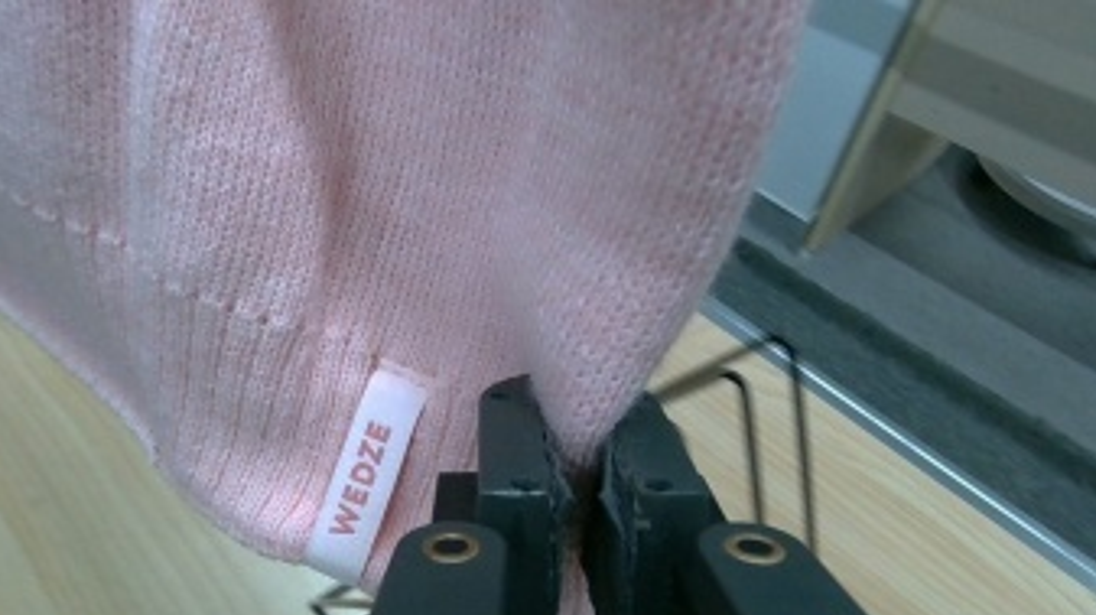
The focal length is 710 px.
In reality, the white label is 1 cm wide.
